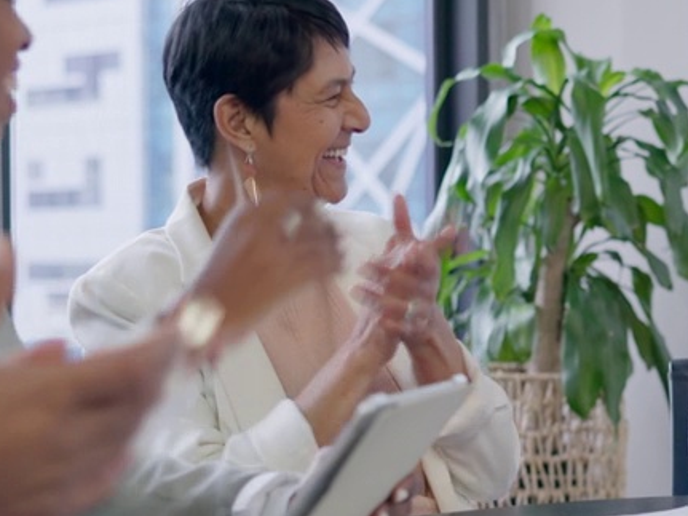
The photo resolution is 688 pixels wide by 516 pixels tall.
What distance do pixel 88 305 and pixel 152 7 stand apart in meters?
2.12

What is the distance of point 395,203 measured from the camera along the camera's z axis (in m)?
2.14

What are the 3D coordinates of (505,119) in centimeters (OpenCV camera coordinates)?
(39, -34, 408)

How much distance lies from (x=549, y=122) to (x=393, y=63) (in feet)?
3.14

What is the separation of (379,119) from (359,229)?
2297 mm

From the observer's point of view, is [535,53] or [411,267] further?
[535,53]

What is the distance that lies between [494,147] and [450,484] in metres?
1.86

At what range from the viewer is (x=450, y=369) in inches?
89.1

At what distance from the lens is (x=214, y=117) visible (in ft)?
8.62

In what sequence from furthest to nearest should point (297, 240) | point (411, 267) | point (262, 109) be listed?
1. point (262, 109)
2. point (411, 267)
3. point (297, 240)

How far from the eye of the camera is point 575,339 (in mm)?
3998

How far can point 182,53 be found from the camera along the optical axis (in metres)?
2.66

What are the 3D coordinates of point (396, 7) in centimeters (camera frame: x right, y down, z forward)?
(15, -73, 493)

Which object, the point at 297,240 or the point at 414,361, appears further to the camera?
the point at 414,361

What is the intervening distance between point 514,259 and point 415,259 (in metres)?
1.97

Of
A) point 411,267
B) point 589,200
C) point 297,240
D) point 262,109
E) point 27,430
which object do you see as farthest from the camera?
point 589,200

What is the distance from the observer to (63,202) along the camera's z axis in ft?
13.6

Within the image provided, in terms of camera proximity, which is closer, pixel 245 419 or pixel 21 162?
pixel 245 419

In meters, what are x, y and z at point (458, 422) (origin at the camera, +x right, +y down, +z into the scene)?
(0.16, 0.23, 2.31)

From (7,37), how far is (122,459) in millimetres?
832

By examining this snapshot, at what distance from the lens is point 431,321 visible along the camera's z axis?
2.23 m

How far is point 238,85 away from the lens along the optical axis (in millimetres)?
2614

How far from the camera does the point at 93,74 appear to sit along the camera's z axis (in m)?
4.22
